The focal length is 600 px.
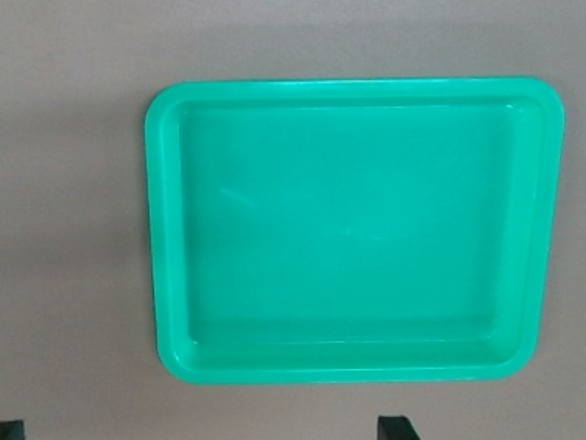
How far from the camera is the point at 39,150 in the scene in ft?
1.593

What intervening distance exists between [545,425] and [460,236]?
0.705ft

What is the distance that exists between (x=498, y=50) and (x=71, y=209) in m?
0.379

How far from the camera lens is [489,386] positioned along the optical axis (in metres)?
0.579

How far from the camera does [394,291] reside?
0.545 meters

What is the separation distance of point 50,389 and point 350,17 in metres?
0.429

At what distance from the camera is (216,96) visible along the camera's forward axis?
1.519ft

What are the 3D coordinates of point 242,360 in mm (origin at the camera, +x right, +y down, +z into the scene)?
(-46, 126, 536)

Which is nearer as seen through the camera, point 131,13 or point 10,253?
point 131,13

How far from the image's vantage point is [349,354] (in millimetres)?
546

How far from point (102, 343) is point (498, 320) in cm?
36.1

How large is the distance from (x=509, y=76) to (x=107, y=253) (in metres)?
0.365

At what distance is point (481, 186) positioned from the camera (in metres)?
0.524

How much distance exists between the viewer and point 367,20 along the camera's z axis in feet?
1.568

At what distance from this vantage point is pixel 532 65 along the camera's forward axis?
0.498m

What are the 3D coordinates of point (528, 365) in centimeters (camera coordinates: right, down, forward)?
(21.8, 13.5, 57.6)

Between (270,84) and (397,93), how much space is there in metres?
0.100

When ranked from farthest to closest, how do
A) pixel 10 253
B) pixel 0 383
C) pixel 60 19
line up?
1. pixel 0 383
2. pixel 10 253
3. pixel 60 19

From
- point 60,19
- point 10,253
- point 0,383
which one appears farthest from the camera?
point 0,383

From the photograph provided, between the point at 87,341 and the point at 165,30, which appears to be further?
the point at 87,341

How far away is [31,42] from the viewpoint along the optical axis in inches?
18.14

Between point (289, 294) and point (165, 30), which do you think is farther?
point (289, 294)

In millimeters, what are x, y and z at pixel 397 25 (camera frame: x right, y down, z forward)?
(82, -155, 481)
